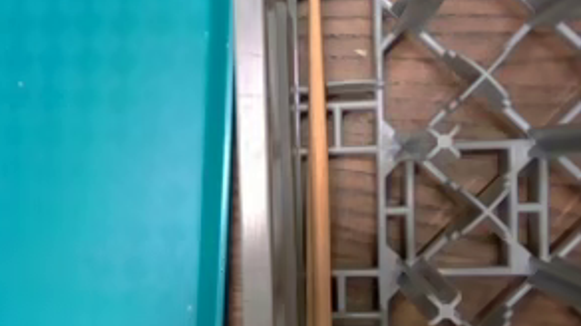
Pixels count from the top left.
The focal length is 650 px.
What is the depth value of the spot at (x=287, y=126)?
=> approximately 23.6 centimeters
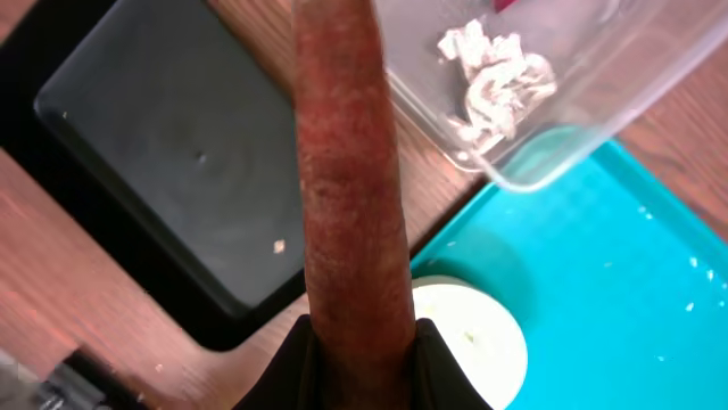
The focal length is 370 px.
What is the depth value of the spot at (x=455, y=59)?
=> approximately 27.2 centimeters
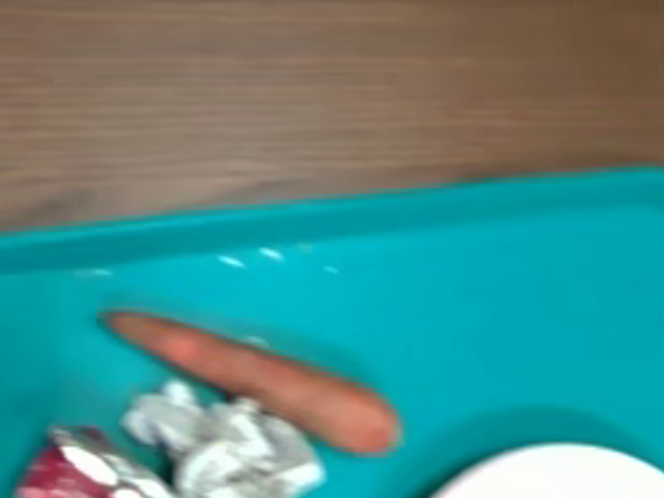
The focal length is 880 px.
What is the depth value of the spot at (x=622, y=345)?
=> approximately 42.1 centimeters
